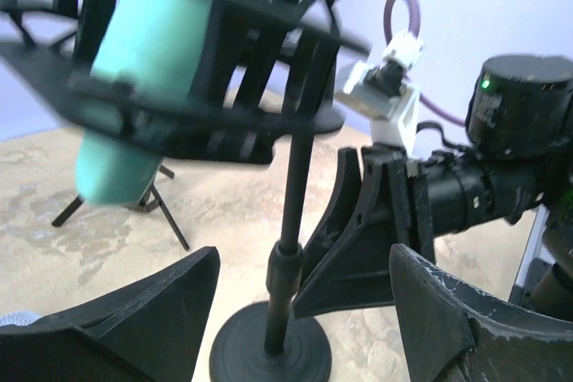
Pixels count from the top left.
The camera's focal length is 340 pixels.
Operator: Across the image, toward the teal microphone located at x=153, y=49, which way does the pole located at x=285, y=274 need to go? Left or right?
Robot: Left.
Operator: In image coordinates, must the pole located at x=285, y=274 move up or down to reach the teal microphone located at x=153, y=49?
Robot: Up.
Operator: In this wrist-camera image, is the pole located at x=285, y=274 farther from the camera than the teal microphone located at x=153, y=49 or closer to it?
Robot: Farther.
